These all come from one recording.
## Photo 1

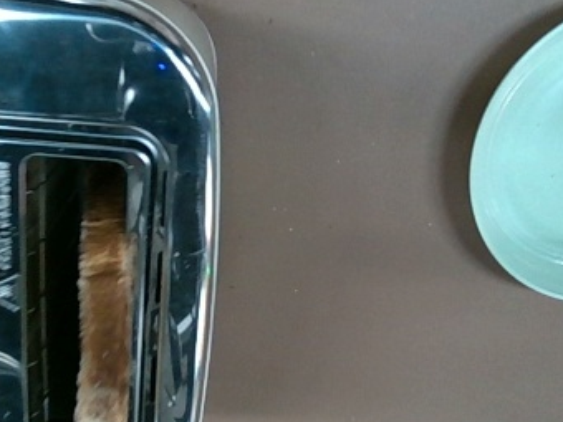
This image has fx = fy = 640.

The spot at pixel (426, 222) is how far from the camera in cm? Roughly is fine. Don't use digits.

forty-four centimetres

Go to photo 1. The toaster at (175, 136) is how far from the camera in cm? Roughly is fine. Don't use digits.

twenty-one centimetres

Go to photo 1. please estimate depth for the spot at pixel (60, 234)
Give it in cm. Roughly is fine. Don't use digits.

twenty-four centimetres

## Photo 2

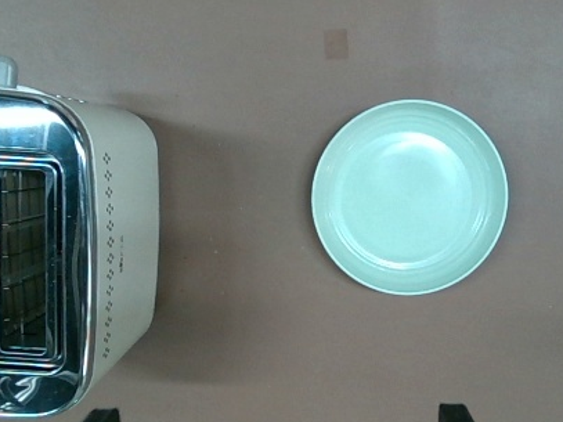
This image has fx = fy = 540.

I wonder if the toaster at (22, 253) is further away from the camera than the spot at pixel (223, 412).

no

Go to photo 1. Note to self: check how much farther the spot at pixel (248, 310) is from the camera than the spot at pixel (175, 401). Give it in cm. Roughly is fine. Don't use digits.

nineteen centimetres

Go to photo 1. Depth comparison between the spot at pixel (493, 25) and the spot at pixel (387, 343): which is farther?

the spot at pixel (387, 343)

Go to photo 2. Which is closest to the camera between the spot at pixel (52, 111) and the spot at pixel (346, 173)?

the spot at pixel (52, 111)

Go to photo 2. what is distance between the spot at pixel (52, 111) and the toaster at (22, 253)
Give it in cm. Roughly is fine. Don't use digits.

eleven centimetres

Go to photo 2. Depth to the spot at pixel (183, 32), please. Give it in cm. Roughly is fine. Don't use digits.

fifty-five centimetres

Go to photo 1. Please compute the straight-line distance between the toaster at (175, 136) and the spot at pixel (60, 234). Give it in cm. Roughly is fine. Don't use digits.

seven centimetres

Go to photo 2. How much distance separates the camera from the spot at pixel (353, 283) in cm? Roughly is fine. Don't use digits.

fifty-seven centimetres

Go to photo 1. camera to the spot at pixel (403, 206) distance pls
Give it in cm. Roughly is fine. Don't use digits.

forty-three centimetres

